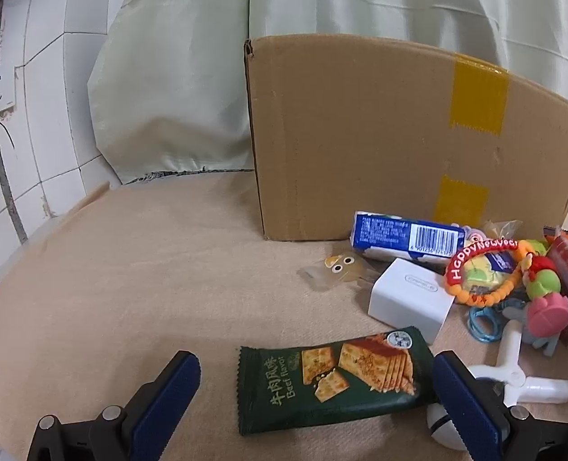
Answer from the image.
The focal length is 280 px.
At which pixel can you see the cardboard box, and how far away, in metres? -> x=400, y=146, 0.182 metres
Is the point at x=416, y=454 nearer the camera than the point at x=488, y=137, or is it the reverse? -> The point at x=416, y=454
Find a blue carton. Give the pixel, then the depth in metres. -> x=403, y=236, 0.160 metres
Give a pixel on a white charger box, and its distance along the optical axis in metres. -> x=408, y=299, 0.133 metres
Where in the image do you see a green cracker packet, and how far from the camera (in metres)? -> x=332, y=384, 0.101 metres
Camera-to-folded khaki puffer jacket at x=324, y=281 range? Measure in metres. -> There isn't a folded khaki puffer jacket in this view.
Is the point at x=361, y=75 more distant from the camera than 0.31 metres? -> No
